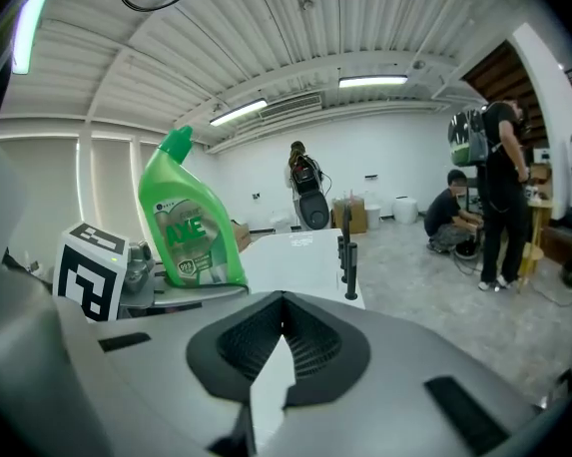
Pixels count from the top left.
- depth to the point at 348,162: 3.1 m
- the point at 169,108 camera distance: 1.8 m
- camera range to the point at 362,204: 2.5 m
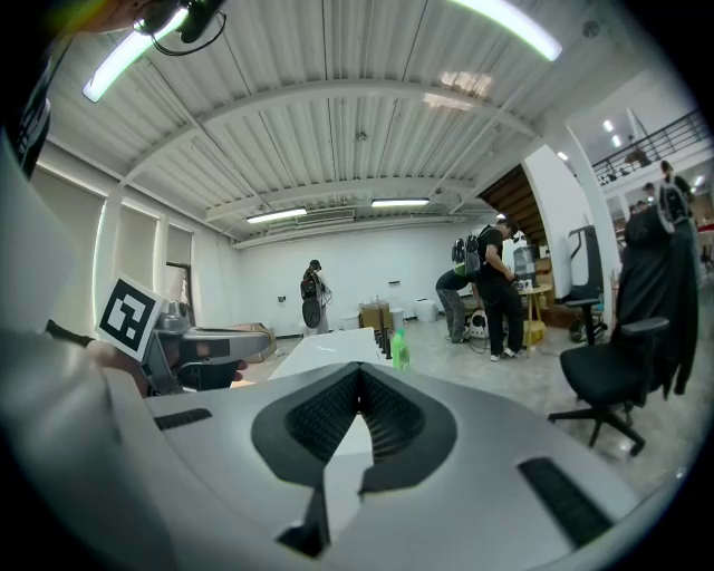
- depth to the point at 474,347: 1.9 m
- the point at 466,211 camera distance: 3.7 m
- camera range to the point at 447,325: 2.4 m
